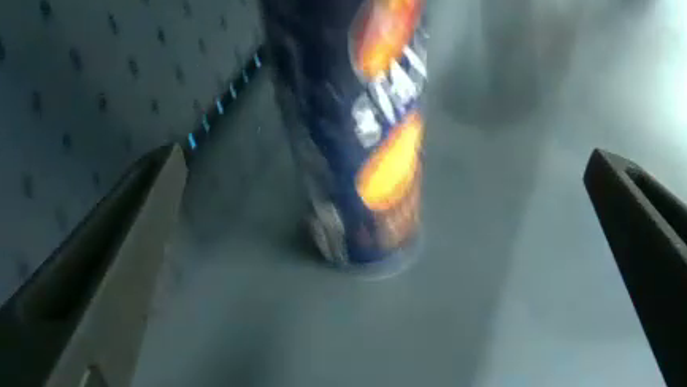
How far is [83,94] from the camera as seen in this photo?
219 mm

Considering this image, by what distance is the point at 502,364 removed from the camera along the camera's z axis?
0.884 ft

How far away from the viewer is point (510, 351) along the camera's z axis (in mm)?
273

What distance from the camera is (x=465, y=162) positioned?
0.35 m

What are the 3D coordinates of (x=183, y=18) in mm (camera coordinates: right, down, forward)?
(-81, -89, 265)

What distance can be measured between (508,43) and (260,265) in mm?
276

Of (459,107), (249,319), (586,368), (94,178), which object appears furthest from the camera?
(459,107)

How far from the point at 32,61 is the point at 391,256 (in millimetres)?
190

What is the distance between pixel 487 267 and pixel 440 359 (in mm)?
63

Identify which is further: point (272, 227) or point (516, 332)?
point (272, 227)

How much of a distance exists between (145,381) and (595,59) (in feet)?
1.27

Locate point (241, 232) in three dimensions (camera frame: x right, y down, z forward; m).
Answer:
(-0.064, 0.025, 0.332)

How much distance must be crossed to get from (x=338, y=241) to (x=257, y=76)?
133 millimetres

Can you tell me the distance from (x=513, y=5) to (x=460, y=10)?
0.152 feet

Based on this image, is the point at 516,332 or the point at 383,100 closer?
the point at 383,100

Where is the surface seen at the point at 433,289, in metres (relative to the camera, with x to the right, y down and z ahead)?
(0.051, 0.055, 0.299)

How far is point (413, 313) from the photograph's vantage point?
0.956 feet

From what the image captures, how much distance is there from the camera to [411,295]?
0.30 meters

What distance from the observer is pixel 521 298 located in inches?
11.44

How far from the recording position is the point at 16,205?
20.3cm

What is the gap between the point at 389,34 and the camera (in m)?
0.17

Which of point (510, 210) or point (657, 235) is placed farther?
point (510, 210)

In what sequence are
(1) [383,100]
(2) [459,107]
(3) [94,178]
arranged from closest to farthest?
1. (1) [383,100]
2. (3) [94,178]
3. (2) [459,107]
